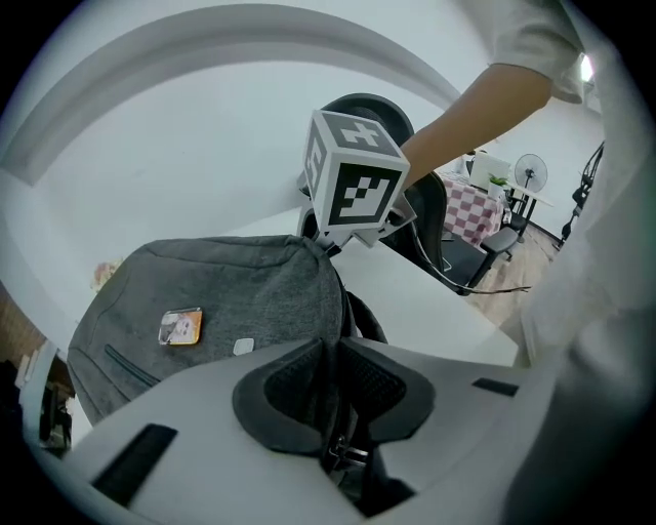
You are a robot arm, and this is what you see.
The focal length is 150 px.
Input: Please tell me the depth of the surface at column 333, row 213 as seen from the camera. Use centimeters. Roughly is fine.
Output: 11 cm
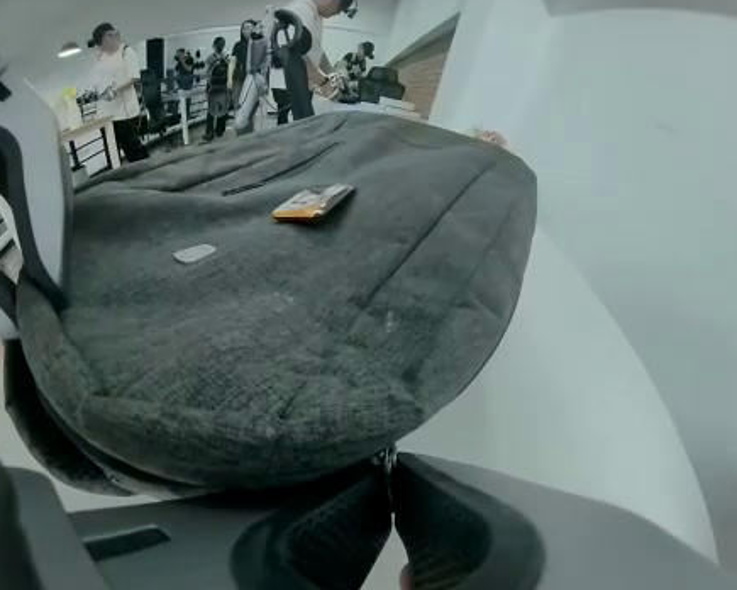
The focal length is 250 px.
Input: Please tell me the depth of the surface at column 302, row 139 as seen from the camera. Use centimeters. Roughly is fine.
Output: 29 cm
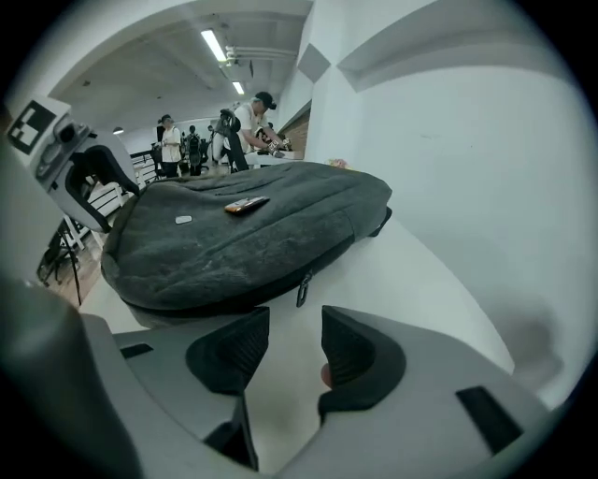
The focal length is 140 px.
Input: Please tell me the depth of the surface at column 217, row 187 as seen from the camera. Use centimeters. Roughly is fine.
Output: 26 cm
